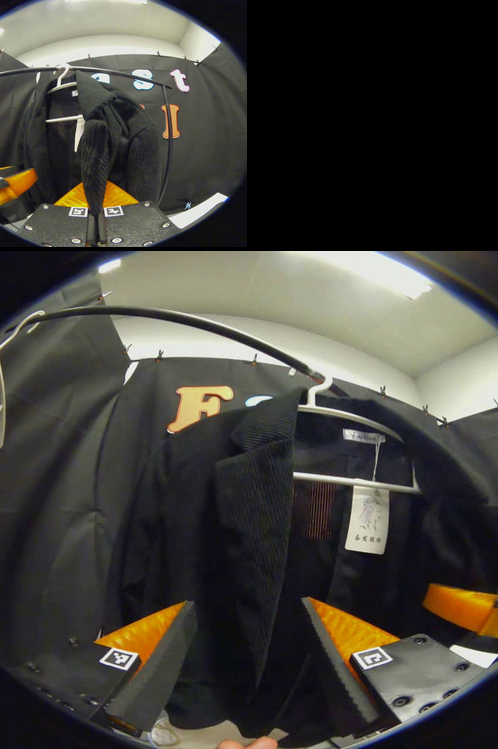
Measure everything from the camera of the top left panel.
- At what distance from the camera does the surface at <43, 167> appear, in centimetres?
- 18.9 cm
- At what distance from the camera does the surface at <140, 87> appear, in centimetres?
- 92.4 cm
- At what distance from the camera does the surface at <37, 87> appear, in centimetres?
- 88.0 cm
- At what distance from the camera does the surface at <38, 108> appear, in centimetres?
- 20.1 cm
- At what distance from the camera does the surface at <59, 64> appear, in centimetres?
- 99.2 cm
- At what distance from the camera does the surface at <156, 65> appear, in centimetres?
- 92.7 cm
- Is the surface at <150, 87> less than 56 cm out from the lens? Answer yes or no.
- no
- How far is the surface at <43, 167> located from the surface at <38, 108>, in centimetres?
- 16.6 cm
